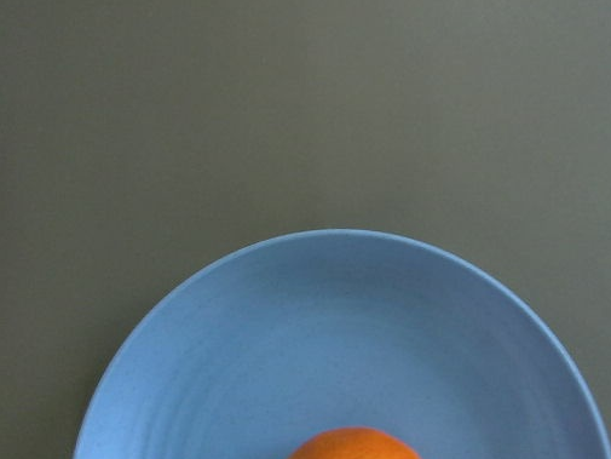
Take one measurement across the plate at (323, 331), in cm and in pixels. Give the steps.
Physical size ~ 20.4 cm
Edge pixels: (107, 370), (578, 370)
Size in pixels = 578 - 107 = 471 px
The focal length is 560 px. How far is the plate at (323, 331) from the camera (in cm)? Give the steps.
Distance = focal length * physical size / size in pixels = 560 * 20.4 / 471 = 24.3 cm
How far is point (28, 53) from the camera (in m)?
0.304
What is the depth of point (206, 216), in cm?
28.4
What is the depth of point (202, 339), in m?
0.262
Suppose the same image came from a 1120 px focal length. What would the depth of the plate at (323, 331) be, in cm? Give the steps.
Distance = focal length * physical size / size in pixels = 1120 * 20.4 / 471 = 48.5 cm
